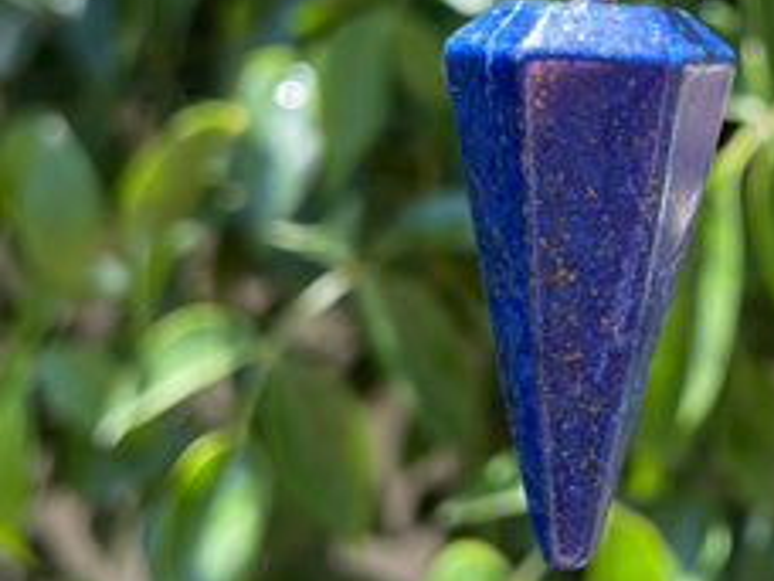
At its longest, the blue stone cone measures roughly 3.8 centimetres.
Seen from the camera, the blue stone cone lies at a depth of 22.6 centimetres.
